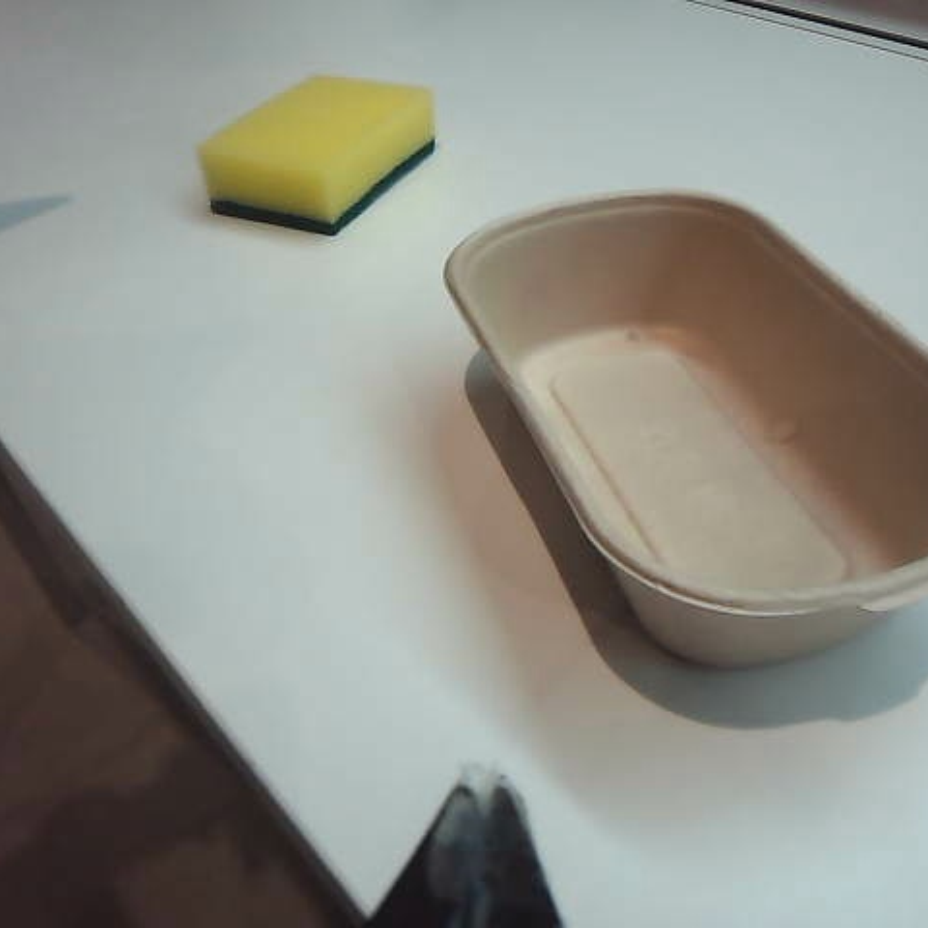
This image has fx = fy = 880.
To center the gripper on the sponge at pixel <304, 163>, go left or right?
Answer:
left
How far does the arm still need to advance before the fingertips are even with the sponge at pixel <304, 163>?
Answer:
330 mm
